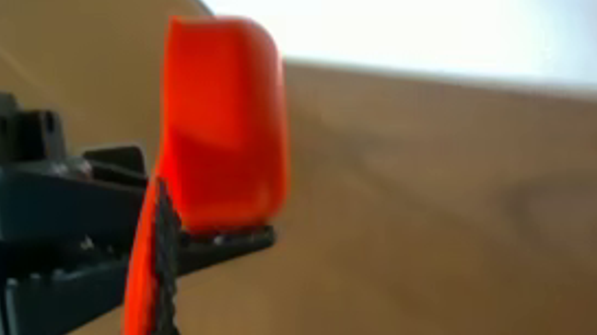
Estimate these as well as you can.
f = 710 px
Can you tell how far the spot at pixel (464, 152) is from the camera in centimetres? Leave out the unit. 61.3
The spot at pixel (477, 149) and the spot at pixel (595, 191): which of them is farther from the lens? spot at pixel (477, 149)
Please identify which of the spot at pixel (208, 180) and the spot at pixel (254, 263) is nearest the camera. spot at pixel (208, 180)
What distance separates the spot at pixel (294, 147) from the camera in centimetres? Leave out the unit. 78.1
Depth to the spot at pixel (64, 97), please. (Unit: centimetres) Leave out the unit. 85.9
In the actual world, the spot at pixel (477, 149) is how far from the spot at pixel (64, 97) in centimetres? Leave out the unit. 50.7
